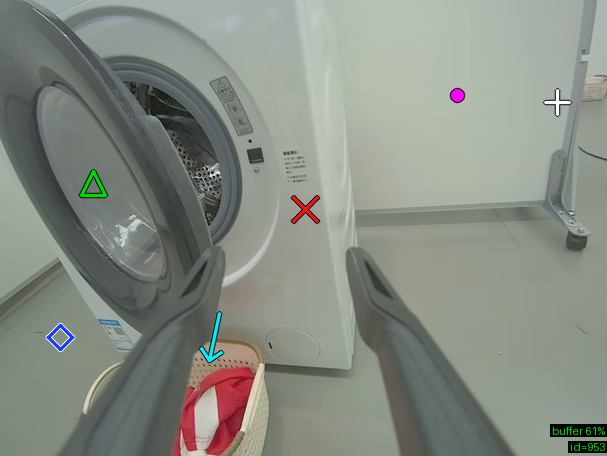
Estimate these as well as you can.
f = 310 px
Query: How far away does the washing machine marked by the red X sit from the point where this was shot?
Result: Looks like 45.3 cm.
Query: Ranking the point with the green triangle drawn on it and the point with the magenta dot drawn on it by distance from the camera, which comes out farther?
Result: The point with the magenta dot drawn on it is further.
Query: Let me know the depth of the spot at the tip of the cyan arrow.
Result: I'd say 58.6 cm.
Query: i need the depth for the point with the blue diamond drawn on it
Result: About 86.3 cm from the camera.
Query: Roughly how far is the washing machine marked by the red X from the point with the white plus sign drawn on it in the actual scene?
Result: That's roughly 81.2 cm.
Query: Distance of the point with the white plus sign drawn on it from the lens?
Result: Somewhere near 85.3 cm.
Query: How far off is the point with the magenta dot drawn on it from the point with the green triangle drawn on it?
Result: About 90.7 cm.
